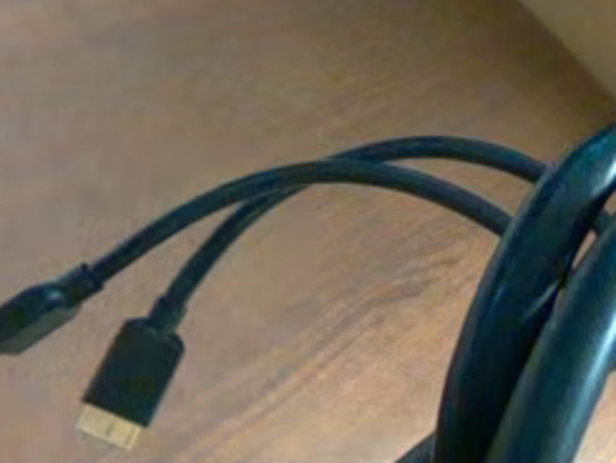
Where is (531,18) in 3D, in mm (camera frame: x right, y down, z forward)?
(242, -231, 867)

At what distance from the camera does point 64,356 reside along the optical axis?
0.440m

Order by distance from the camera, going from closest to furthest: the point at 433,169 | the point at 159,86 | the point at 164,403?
the point at 164,403 < the point at 159,86 < the point at 433,169

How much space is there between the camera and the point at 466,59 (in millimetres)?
762

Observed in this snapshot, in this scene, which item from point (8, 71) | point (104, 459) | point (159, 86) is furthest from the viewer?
point (159, 86)

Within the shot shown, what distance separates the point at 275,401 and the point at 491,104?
0.390 m

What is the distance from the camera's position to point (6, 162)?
1.637ft

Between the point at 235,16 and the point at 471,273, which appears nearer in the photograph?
the point at 471,273

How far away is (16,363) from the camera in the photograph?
43.0 centimetres

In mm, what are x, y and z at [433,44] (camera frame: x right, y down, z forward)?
(117, -173, 754)

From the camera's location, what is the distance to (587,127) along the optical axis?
2.568ft

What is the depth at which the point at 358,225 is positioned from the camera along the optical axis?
1.886 feet

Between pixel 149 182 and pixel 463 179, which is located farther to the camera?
pixel 463 179

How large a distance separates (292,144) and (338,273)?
0.109 meters

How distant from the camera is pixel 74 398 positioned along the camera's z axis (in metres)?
0.429

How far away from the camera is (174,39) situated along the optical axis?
2.022 ft

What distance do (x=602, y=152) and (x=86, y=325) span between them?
0.404 m

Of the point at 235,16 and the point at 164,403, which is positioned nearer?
the point at 164,403

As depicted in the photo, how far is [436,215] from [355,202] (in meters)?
0.068

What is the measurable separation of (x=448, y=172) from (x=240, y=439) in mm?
296

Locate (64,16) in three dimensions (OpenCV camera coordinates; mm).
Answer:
(-156, -141, 587)

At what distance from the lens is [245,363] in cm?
47.5

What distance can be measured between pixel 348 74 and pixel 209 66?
117 millimetres
